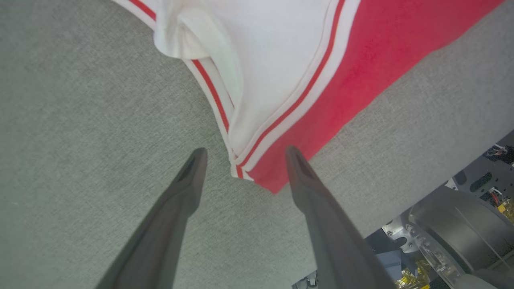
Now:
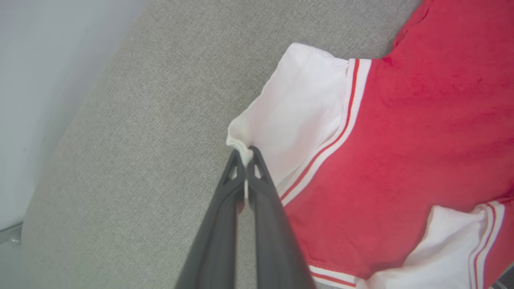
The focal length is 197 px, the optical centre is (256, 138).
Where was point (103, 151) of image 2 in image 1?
out of view
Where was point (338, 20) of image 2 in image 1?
out of view
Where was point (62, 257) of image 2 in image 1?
out of view
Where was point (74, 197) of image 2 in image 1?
out of view
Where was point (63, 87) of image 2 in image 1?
out of view
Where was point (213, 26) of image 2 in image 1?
out of view
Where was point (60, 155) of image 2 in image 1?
out of view
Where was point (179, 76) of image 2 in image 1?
out of view
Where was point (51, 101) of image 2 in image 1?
out of view
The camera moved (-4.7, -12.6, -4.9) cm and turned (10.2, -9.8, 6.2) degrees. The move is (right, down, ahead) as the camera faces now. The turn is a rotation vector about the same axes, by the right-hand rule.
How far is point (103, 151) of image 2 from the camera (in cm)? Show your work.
In image 1: out of view, so can't triangulate
Estimated depth ≈ 22.9 cm
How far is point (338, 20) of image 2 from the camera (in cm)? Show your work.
In image 1: out of view, so can't triangulate
Estimated depth ≈ 18.1 cm
